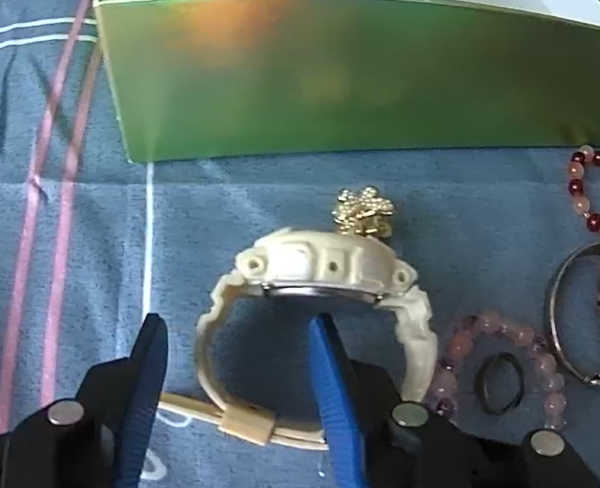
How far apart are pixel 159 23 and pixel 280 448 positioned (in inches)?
4.93

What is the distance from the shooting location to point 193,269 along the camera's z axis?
15.2cm

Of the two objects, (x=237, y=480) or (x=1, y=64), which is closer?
(x=237, y=480)

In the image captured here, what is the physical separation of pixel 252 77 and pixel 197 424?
0.347 feet

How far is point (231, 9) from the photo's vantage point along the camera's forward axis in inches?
4.43

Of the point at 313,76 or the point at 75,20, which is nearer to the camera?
the point at 313,76

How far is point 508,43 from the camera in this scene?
0.453ft

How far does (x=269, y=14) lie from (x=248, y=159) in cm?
6.7

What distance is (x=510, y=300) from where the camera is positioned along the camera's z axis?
16.4 centimetres

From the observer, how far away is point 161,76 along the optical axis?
0.426 feet

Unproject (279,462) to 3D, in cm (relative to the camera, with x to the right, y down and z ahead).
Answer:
(-0.4, 6.5, 12.8)

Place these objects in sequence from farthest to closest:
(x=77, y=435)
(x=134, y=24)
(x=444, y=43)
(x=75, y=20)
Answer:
(x=75, y=20) → (x=444, y=43) → (x=134, y=24) → (x=77, y=435)

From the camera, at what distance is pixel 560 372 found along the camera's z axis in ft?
0.50

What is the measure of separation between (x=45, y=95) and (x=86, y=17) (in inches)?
2.26

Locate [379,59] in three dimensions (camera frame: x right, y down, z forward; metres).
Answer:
(0.026, -0.057, 0.138)

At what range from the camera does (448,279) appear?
16.5 centimetres

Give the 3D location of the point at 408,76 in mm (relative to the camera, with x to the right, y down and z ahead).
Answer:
(37, -55, 148)

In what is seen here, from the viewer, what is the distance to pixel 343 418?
0.288 feet

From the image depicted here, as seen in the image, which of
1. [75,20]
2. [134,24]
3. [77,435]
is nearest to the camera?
[77,435]

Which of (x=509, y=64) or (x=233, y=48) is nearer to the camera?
(x=233, y=48)

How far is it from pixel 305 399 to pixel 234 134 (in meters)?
0.09

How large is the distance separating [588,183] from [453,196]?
0.276ft

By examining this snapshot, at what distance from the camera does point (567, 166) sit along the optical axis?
20.2cm
